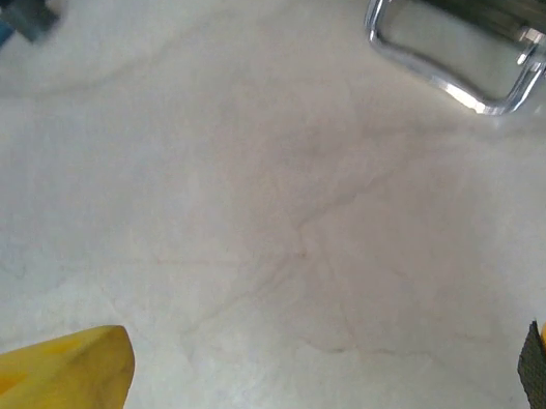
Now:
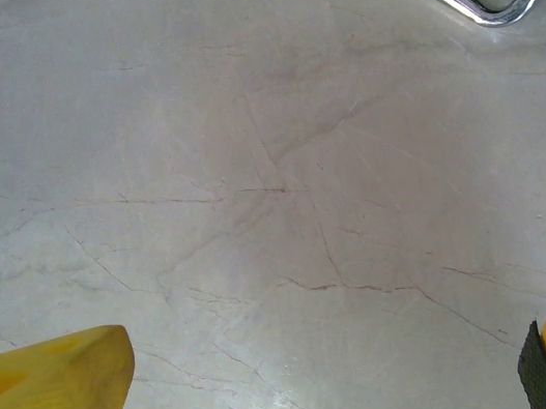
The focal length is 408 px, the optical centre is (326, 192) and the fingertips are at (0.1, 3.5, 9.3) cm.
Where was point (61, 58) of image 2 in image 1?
[112, 133]
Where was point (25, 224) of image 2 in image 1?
[63, 281]
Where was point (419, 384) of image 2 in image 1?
out of view
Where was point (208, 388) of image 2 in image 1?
out of view
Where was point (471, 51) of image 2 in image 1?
[475, 134]
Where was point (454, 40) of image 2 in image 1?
[459, 125]
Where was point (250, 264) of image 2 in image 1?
[270, 325]
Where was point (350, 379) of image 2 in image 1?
out of view
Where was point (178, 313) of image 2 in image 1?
[199, 372]
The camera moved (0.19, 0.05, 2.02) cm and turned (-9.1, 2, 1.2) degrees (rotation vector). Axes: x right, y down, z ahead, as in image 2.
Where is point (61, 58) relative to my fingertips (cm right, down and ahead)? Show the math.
In image 1: (112, 133)
Lens distortion: small
Corrected for the turn = (112, 133) rotated by (9.1, -2, -1.2) degrees = (83, 68)
Disparity in x = 83 − 61 = 22 px
Pixels from centre = 83 − 326 = -243 px
Depth = (focal length × move right − pixels from centre × move ahead) / disparity = (408 × 0.19 − (-243) × 2.02) / 22 = (77.52 − (-490.86)) / 22 = 568.38 / 22 = 25.8 cm
Right of the camera ≈ -17.0 cm
Down from the camera ≈ -8.6 cm
Offset = (right, down, depth) − fingertips = (-17.0, -8.6, 25.8) − (0.1, 3.5, 9.3) = (-17.1, -12.1, 16.5) cm
Between the fingers? no
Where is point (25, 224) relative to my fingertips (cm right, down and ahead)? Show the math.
In image 1: (63, 281)
Lens distortion: small
Corrected for the turn = (63, 281) rotated by (9.1, -2, -1.2) degrees = (50, 222)
Disparity in x = 50 − 25 = 25 px
Pixels from centre = 50 − 326 = -276 px
Depth = (focal length × move right − pixels from centre × move ahead) / disparity = (408 × 0.19 − (-276) × 2.02) / 25 = (77.52 − (-557.52)) / 25 = 635.04 / 25 = 25.4 cm
Right of the camera ≈ -19.0 cm
Down from the camera ≈ 2.0 cm
Offset = (right, down, depth) − fingertips = (-19.0, 2.0, 25.4) − (0.1, 3.5, 9.3) = (-19.1, -1.5, 16.1) cm
Between the fingers? no
